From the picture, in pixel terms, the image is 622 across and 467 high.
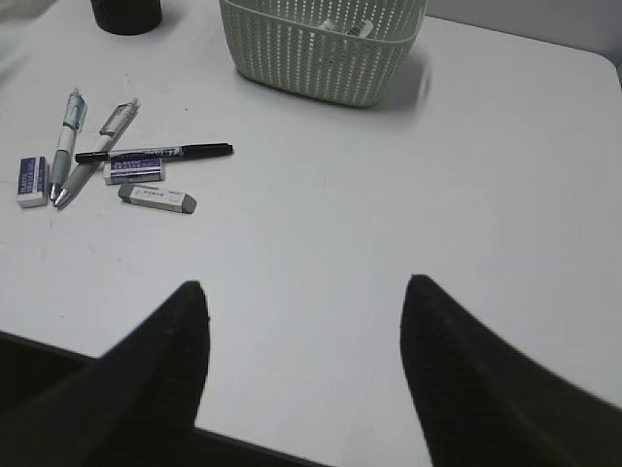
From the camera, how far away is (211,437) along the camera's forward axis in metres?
0.314

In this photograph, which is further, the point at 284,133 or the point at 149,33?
the point at 149,33

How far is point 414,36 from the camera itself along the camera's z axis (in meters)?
0.460

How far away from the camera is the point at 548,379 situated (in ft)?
0.250

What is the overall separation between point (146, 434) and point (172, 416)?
0.015m

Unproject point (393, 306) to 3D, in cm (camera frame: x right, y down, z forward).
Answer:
(6.4, 7.3, 38.0)

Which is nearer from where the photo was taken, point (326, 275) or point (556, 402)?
point (556, 402)

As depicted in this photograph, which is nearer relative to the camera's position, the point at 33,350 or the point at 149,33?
the point at 33,350

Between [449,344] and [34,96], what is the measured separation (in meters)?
0.522

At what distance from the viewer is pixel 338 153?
48.1 cm

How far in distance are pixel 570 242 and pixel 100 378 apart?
1.482ft

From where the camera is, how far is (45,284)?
36.3cm

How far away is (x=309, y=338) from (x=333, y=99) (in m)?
0.271

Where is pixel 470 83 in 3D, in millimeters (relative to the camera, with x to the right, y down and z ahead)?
(190, -159, 576)

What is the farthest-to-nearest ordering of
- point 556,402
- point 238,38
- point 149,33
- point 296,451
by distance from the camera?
point 149,33 → point 238,38 → point 296,451 → point 556,402

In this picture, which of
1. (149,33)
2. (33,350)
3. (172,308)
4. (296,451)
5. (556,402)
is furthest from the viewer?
(149,33)

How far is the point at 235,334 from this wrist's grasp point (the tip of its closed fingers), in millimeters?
247

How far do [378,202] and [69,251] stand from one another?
0.873 ft

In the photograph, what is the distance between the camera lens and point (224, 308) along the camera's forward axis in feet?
1.196

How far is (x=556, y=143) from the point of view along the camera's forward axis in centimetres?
52.3

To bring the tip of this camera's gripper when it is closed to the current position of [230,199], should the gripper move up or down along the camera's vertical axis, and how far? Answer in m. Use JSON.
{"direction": "up", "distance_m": 0.039}

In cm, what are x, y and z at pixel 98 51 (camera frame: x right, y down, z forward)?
(-24.2, -18.5, 54.2)

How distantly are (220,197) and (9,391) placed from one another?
211mm

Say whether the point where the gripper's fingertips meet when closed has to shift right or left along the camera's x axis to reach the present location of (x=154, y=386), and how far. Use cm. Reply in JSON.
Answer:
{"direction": "left", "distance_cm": 2.6}

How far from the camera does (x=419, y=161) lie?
19.08 inches

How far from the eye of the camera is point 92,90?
500mm

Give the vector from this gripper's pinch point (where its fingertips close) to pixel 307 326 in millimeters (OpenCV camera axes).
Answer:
(-3, 59, 241)
